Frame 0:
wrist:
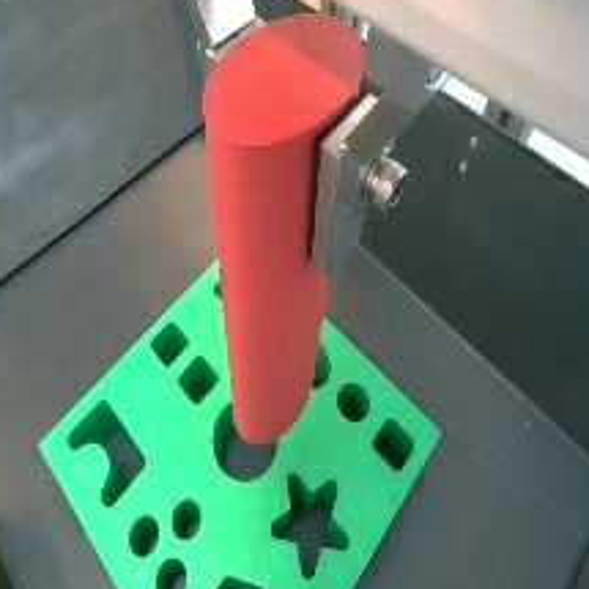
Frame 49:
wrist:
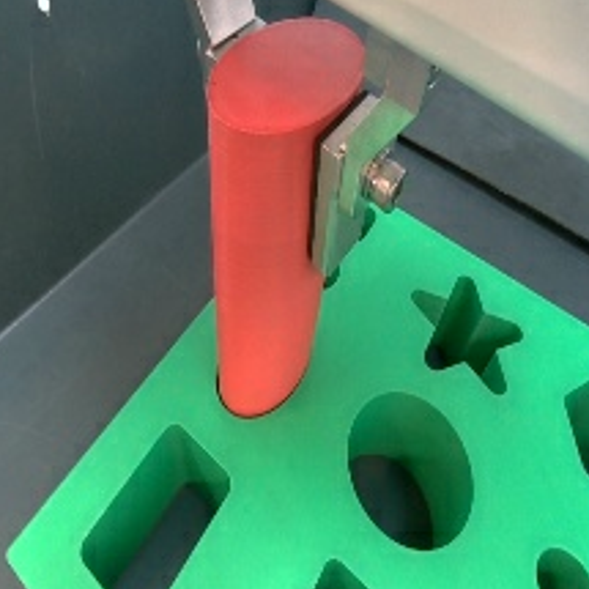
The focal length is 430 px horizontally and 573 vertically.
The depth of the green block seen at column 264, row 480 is 17 cm.
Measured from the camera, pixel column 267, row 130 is 10 cm away.
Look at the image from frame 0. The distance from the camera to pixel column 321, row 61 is 12 cm.
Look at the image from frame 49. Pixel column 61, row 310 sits 26 cm from the camera.
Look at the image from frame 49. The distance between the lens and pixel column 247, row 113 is 10 cm.
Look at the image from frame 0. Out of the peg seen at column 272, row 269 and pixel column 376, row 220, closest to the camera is the peg seen at column 272, row 269.
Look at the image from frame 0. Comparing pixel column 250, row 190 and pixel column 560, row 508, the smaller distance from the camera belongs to pixel column 250, row 190.
